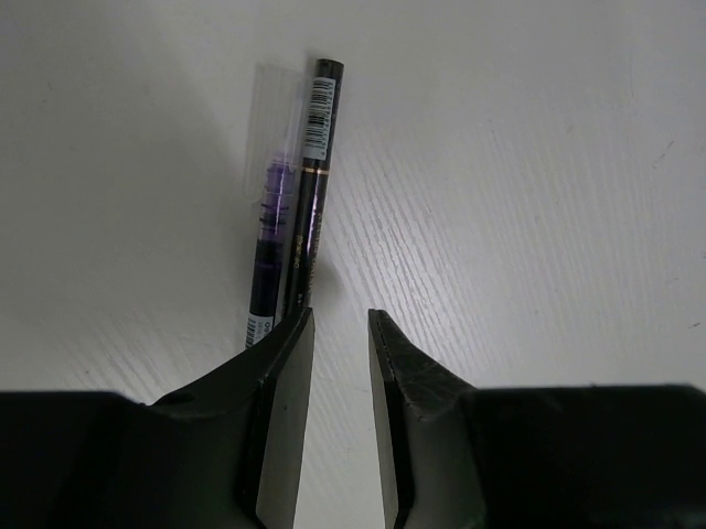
Query: Looking at this photo, is the spot at (543, 248) or the spot at (194, 92) farther from where the picture was taken?
Result: spot at (543, 248)
Query: Distance of the thin dark pen at pixel (311, 182) from camera < 300 mm?
Result: yes
Query: Tell me the distance between the camera and the spot at (274, 498). Answer in mm. Digits only.
Result: 85
